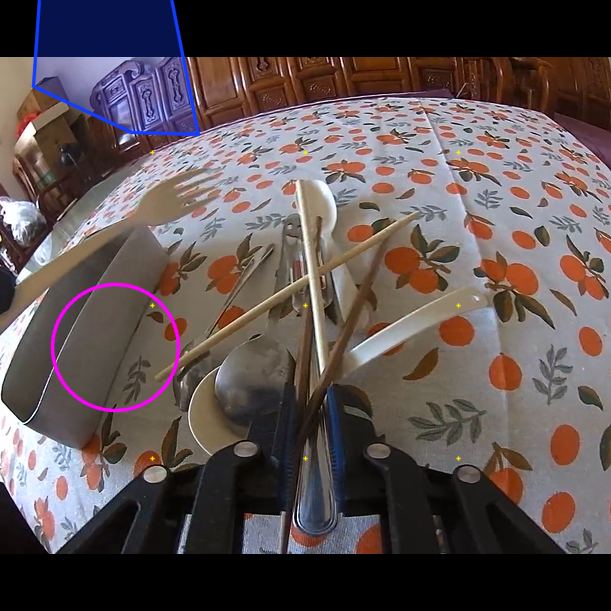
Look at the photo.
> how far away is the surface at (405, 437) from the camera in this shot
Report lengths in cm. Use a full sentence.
In this image, the depth of the surface at (405, 437) is roughly 12 cm.
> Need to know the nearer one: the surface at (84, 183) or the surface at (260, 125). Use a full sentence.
Of the surface at (84, 183) and the surface at (260, 125), nearest the camera position is the surface at (260, 125).
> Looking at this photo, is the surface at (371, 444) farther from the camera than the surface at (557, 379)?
No
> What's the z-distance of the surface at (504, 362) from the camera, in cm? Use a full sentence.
Along the camera's viewing axis, the surface at (504, 362) is 13 cm out.
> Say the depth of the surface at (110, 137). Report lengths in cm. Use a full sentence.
The range from the camera to the surface at (110, 137) is 134 cm.
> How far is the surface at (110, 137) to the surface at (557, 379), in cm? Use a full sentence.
The 3D distance between the surface at (110, 137) and the surface at (557, 379) comes to 217 cm.
